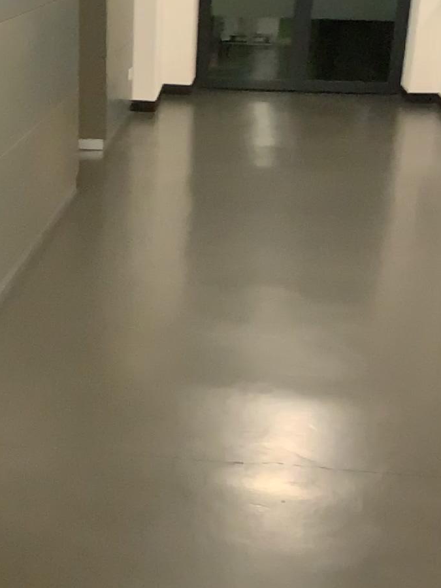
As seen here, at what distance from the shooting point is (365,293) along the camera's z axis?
4.50 metres

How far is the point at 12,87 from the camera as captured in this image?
4216 mm

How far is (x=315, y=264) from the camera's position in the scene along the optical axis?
487cm

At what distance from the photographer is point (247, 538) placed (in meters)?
2.69

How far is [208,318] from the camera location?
4.16 meters

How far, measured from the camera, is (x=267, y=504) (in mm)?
2854

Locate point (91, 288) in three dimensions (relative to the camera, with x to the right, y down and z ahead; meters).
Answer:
(-0.55, -0.02, 4.43)

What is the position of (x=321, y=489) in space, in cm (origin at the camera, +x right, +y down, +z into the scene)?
(28, 55, 294)

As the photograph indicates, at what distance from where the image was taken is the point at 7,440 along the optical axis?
123 inches

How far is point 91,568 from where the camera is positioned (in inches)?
99.3

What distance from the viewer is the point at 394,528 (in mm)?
2772
